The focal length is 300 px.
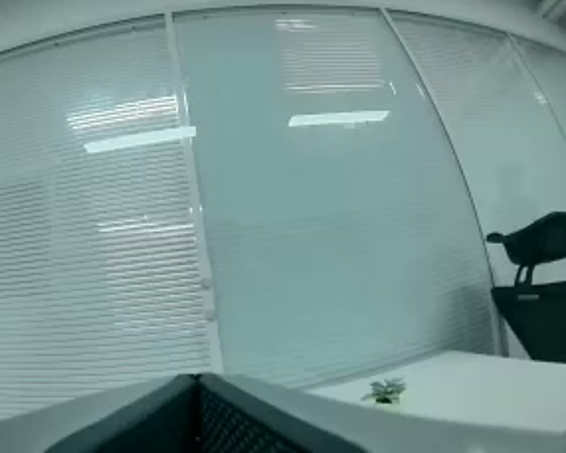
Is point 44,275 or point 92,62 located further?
point 92,62

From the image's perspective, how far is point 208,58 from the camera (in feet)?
3.47

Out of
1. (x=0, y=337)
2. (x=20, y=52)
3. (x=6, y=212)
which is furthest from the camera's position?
(x=20, y=52)

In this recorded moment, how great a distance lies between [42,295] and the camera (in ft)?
2.37

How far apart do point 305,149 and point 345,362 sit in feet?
2.33

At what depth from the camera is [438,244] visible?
3.602ft

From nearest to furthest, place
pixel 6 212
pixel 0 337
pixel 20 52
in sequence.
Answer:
pixel 0 337, pixel 6 212, pixel 20 52

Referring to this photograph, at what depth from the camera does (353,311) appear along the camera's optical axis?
0.97m

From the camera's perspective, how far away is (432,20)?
56.14 inches

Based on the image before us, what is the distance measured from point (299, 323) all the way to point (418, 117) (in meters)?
0.94

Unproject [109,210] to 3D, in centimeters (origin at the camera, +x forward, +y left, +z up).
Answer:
(84.2, 54.6, 5.1)

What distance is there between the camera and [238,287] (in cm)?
89.6

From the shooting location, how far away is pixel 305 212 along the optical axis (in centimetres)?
100.1

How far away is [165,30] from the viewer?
1.06 meters

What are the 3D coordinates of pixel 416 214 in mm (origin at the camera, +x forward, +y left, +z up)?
(1103, -481, 41)

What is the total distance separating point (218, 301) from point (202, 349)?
14.9cm

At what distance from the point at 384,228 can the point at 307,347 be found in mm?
468

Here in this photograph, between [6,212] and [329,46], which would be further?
[329,46]

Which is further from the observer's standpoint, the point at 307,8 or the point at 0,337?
the point at 307,8

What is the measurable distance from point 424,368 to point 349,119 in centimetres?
87.2

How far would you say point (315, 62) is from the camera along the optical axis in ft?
3.82

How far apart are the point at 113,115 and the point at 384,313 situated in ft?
3.81

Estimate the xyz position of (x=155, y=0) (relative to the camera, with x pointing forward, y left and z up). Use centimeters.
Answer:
(105.3, 49.8, 102.4)
